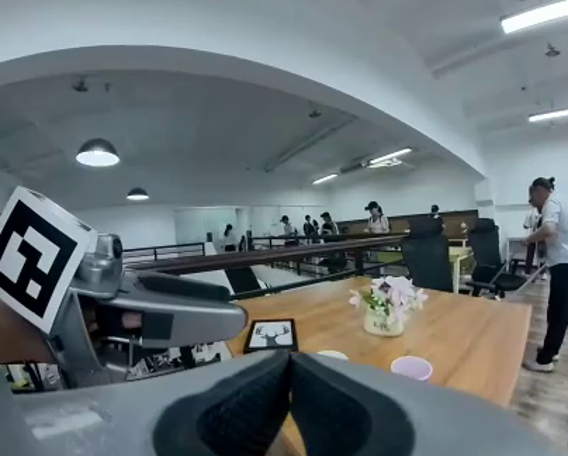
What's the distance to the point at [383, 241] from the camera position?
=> 1.63 m.
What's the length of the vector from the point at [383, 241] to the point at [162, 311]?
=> 1.76 m.
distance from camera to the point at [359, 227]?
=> 5.43 m.
